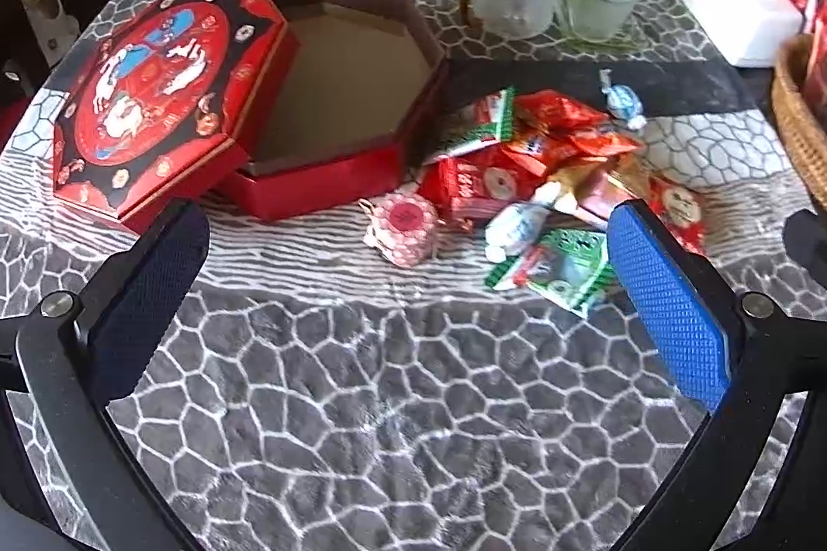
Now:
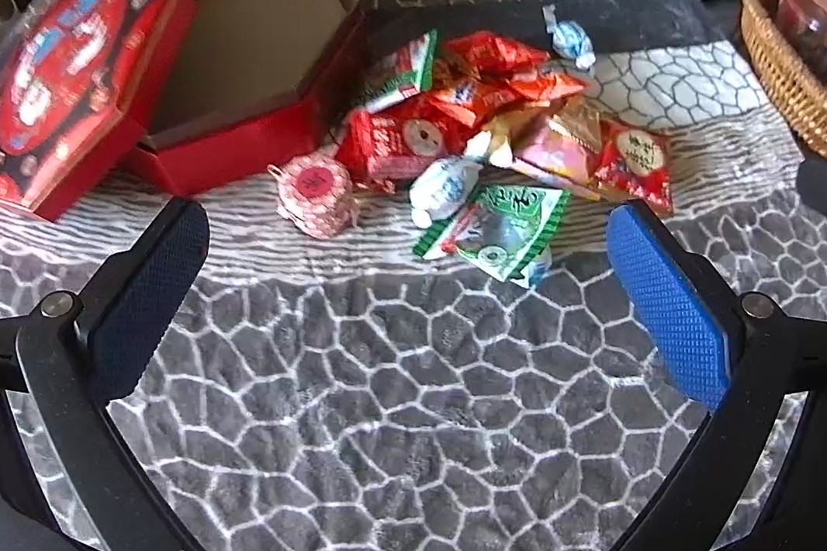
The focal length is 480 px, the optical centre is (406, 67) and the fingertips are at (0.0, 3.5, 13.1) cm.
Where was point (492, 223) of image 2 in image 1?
[558, 261]
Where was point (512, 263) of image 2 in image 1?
[577, 295]
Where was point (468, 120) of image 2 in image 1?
[537, 170]
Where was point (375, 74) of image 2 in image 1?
[453, 122]
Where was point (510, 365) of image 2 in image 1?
[564, 384]
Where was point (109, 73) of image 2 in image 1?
[215, 100]
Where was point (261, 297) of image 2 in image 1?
[345, 317]
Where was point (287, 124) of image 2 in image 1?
[377, 162]
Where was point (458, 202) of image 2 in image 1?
[528, 241]
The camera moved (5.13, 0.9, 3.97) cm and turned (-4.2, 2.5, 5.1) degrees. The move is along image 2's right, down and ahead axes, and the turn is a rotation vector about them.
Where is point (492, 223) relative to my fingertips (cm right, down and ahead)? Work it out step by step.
Match in image 1: (558, 261)
Lens distortion: too large to triangulate
Depth ≈ 28.4 cm
Right of the camera ≈ 5.4 cm
Down from the camera ≈ 9.7 cm
From the fingertips = (right, down, depth) - fingertips = (5.4, 9.7, 28.4) - (0.0, 3.5, 13.1) = (5.4, 6.2, 15.3) cm
Is that point where the fingertips would close? no
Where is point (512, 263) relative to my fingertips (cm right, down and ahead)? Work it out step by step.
Match in image 1: (577, 295)
Lens distortion: too large to triangulate
Depth ≈ 24.6 cm
Right of the camera ≈ 5.9 cm
Down from the camera ≈ 10.9 cm
From the fingertips = (right, down, depth) - fingertips = (5.9, 10.9, 24.6) - (0.0, 3.5, 13.1) = (5.9, 7.4, 11.5) cm
Is that point where the fingertips would close? no
